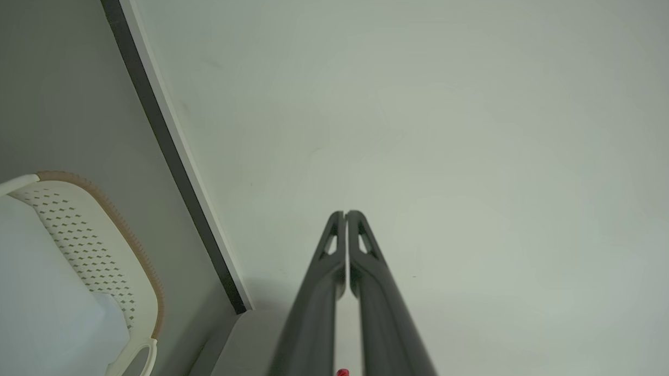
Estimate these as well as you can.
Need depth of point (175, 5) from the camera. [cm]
51.2cm, roughly.
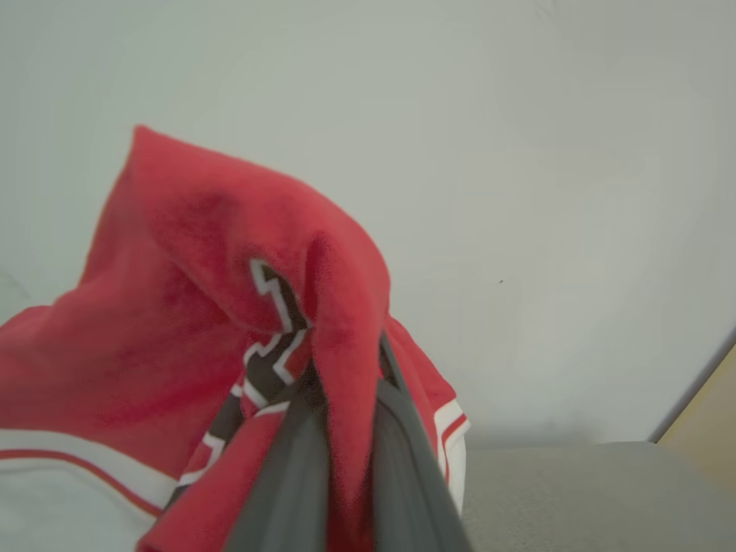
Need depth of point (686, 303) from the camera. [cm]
64.6cm, roughly.
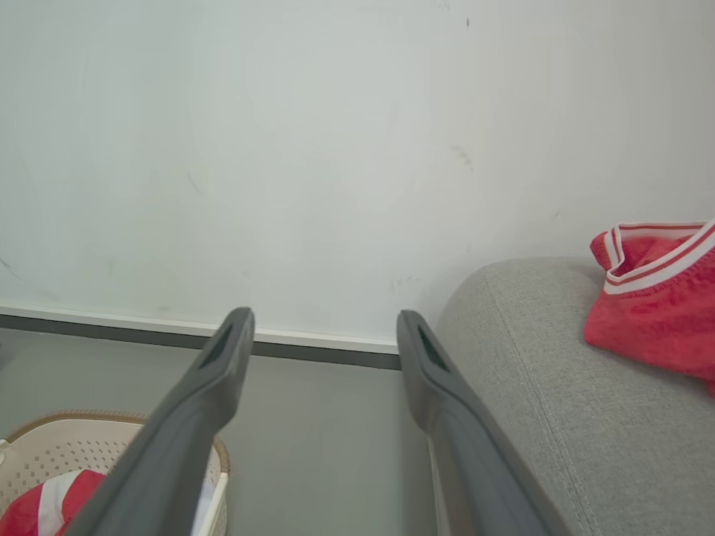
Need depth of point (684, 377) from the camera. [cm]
26.5cm, roughly.
